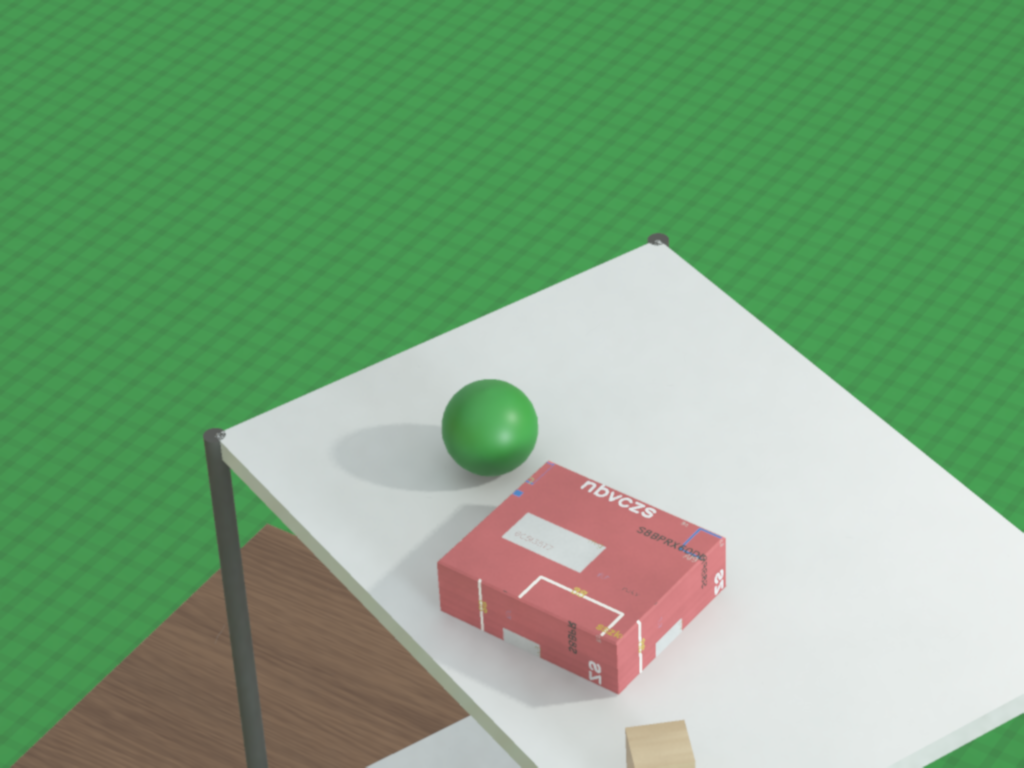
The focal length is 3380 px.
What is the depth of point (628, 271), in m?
1.492
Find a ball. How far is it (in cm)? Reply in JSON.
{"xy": [489, 427], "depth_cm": 136.0}
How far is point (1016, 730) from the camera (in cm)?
298.1
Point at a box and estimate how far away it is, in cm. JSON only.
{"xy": [582, 576], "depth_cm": 129.5}
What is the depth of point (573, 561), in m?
1.302
